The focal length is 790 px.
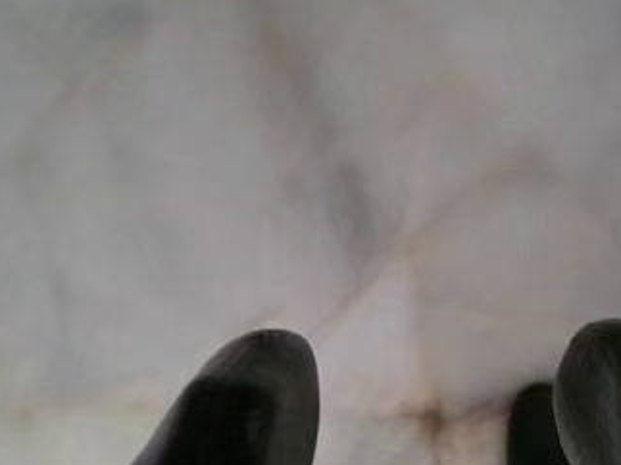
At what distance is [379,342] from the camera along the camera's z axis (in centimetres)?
66.4

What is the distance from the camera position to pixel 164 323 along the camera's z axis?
701 mm

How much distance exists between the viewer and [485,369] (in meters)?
0.65

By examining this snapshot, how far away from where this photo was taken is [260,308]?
2.252 feet

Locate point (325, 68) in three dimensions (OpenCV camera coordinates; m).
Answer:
(0.016, -0.147, 0.722)

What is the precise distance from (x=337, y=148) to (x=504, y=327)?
214mm

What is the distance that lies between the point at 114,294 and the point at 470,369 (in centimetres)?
32.4

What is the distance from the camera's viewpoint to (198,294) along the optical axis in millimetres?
699

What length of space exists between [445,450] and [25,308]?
405 mm

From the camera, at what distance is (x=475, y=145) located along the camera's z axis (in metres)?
0.68

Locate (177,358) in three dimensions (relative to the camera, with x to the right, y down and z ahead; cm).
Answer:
(-11.5, 11.1, 69.3)

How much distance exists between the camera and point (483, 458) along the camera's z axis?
63.5cm

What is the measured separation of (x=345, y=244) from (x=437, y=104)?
14.9 cm

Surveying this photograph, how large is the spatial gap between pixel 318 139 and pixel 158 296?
19.9cm

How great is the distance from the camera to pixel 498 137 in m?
0.68

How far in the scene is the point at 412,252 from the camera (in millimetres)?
670

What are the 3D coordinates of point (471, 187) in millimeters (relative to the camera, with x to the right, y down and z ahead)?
(140, -39, 671)

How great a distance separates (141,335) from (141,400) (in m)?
0.06
